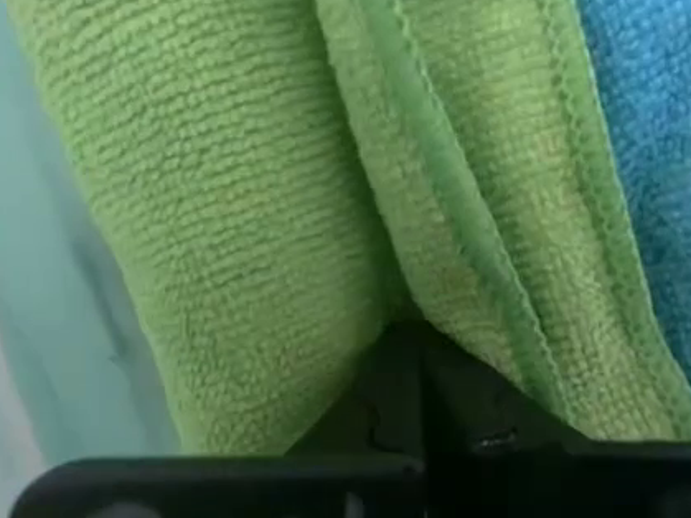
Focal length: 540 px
Point <249, 299> appears at a camera distance of 9 cm.
Measured from the camera, point <423, 221> is 9 cm away.
As far as I can tell, point <526, 266> is 9 cm from the camera.
